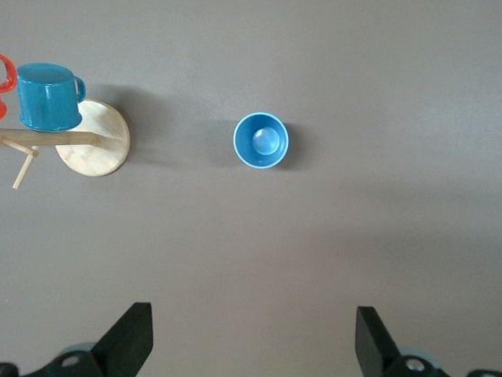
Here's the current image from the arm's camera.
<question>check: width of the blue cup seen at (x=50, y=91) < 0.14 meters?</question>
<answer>yes</answer>
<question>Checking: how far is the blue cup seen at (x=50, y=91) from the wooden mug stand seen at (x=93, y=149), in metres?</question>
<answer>0.167</answer>
